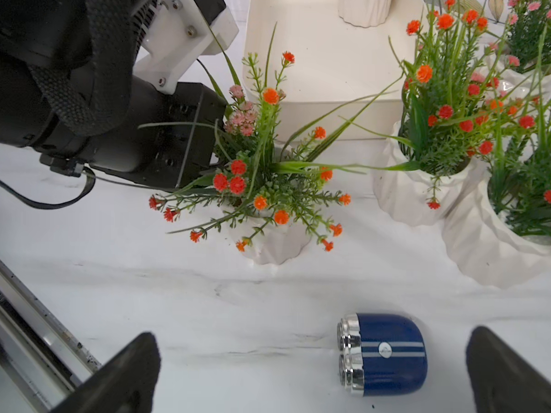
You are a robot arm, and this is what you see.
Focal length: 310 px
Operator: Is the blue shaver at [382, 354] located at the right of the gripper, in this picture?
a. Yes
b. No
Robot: a
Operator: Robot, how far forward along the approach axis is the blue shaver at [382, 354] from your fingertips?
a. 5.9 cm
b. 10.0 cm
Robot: b
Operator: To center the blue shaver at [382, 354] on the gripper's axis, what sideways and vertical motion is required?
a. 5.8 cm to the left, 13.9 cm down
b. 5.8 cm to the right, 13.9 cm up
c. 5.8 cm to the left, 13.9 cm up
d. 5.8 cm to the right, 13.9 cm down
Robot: d
